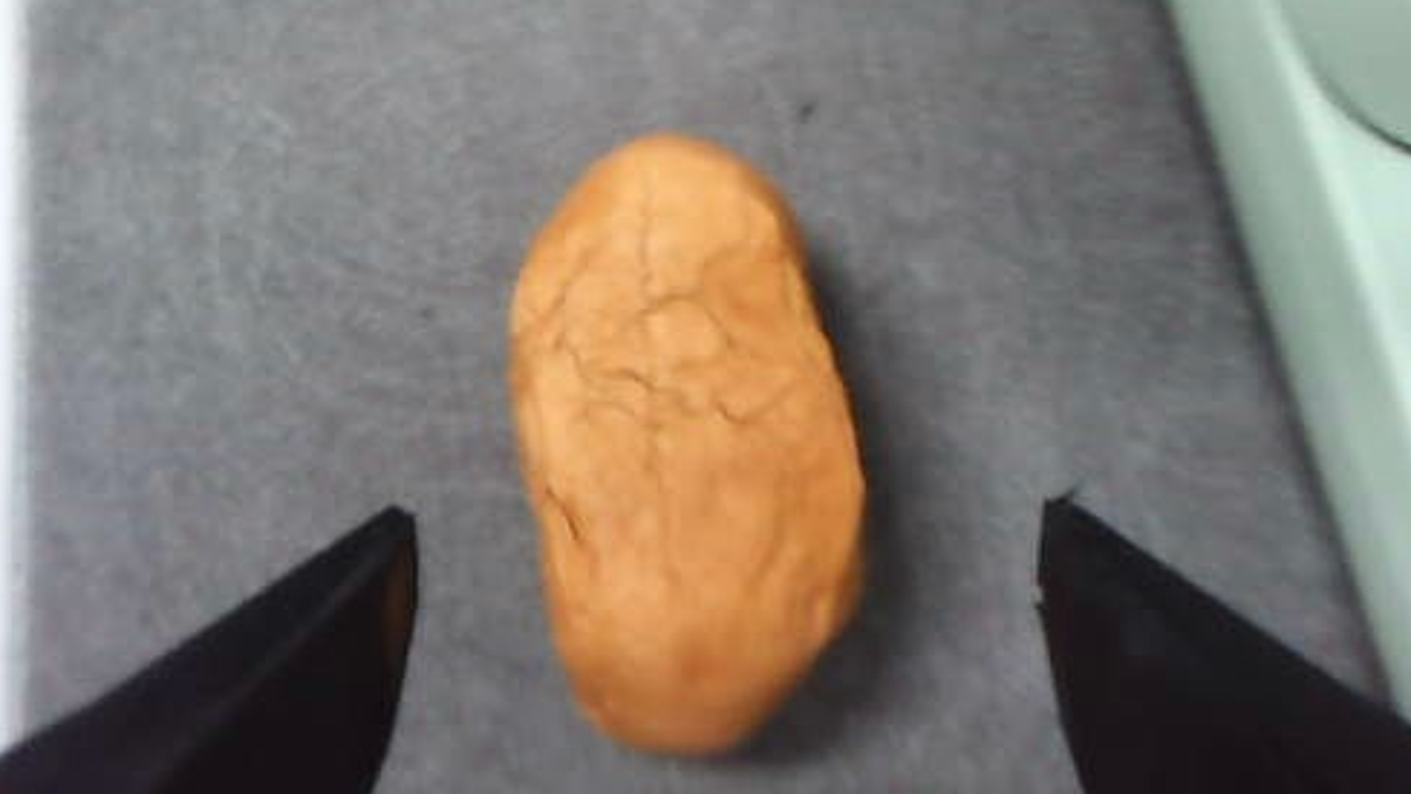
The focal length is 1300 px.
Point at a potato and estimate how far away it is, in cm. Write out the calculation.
Location: (688, 448)
Endpoints: (632, 142), (740, 739)
Size in pixels = √((740 − 632)² + (739 − 142)²) = 607 px
True size ≈ 8.9 cm
Depth = focal length × true size ÷ size in pixels = 1300 × 8.9 ÷ 607 = 19.1 cm
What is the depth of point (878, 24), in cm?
25.9
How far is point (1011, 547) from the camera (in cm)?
22.5
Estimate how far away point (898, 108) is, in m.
0.25
